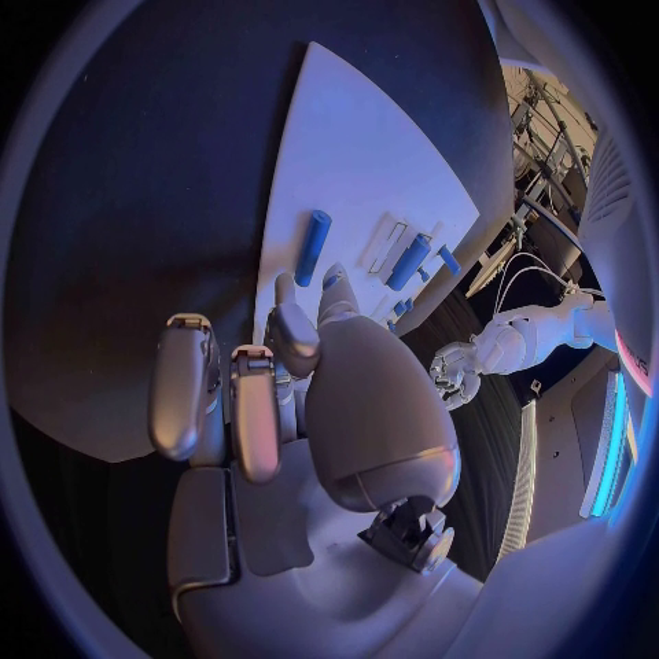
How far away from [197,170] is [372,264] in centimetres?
16.3

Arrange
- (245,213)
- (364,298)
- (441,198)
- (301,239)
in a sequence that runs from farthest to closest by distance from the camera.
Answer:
(364,298), (441,198), (301,239), (245,213)

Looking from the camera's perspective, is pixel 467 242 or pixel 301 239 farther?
pixel 467 242

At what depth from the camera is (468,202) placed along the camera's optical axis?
0.695ft

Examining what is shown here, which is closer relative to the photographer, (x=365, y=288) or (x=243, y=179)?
(x=243, y=179)

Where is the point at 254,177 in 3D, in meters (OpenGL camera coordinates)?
(-0.038, 0.066, -0.084)

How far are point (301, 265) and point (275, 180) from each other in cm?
5.4

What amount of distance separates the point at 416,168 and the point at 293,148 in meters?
0.114

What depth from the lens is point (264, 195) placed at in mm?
95

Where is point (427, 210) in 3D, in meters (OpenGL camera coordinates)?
(0.119, 0.110, -0.178)

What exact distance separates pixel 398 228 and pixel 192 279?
17.5cm

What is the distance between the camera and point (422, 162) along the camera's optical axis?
0.124 meters

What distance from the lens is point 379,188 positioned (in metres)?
0.127

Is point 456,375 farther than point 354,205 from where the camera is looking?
Yes

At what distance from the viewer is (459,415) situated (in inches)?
48.40

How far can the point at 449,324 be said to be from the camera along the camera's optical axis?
67.11 inches

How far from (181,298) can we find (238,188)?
7.6cm

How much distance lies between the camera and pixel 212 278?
0.114 meters

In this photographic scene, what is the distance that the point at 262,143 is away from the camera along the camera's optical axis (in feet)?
0.239

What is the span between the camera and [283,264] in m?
0.135

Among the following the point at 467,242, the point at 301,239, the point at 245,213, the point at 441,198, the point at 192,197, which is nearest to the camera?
the point at 192,197

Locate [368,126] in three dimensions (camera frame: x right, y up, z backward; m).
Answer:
(0.027, 0.100, -0.087)

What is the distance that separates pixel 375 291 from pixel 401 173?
0.147m
